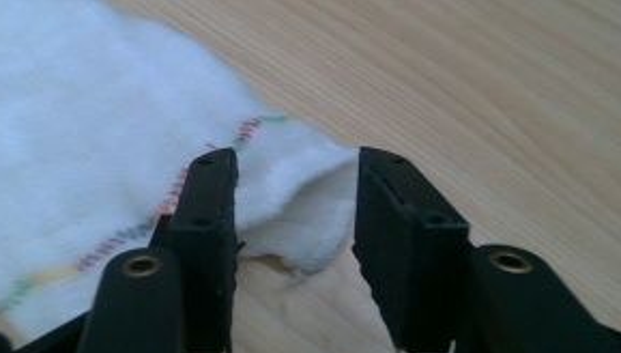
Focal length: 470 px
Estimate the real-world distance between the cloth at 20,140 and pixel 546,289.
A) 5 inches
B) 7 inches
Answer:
A) 5 inches
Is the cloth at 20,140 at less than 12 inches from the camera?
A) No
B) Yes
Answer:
B) Yes
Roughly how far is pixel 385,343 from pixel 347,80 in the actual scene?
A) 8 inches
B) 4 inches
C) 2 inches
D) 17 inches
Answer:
B) 4 inches
